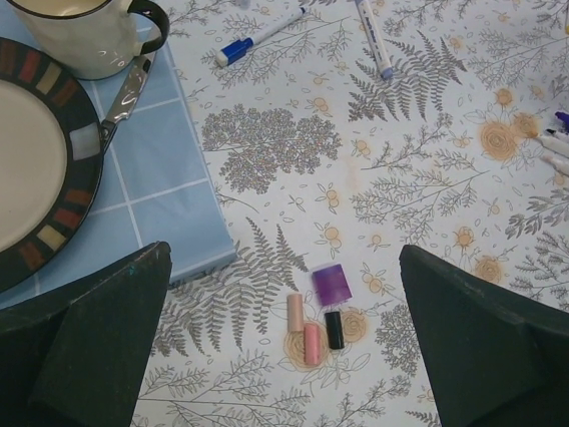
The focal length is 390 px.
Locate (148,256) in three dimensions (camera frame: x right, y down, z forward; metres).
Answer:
(-0.044, 0.014, 0.129)

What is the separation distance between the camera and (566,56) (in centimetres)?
45.3

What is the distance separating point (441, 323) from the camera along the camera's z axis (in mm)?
111

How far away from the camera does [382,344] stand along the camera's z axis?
34.0cm

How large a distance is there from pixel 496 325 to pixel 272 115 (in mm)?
322

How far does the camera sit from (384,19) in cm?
42.5

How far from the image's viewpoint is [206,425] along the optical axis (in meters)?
0.305

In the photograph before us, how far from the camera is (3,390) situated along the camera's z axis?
0.212 ft

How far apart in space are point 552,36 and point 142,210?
1.652ft

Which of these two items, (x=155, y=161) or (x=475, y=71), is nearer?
(x=155, y=161)

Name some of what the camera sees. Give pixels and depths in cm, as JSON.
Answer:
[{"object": "black cap", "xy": [334, 329], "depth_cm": 33.0}, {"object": "purple cap", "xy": [332, 286], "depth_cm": 33.1}]

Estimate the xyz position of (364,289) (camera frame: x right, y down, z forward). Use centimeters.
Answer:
(7.1, 6.7, 34.9)

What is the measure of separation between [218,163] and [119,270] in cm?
25.4

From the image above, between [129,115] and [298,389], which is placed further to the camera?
[129,115]

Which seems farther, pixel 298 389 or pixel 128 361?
pixel 298 389

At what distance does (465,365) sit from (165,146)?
0.311m

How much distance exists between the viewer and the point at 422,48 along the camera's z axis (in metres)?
0.423

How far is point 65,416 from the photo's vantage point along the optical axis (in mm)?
82
